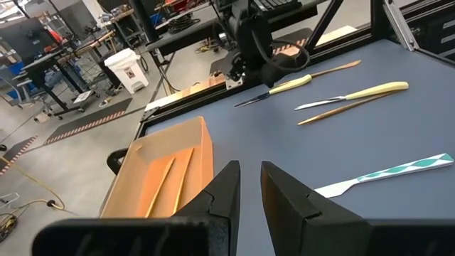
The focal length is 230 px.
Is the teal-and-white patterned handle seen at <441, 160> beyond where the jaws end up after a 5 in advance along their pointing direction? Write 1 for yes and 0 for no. 1
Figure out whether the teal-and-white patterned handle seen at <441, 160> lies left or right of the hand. I'm going with right.
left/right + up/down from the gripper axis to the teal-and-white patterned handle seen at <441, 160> It's 10.7 in to the right and 3.4 in down.
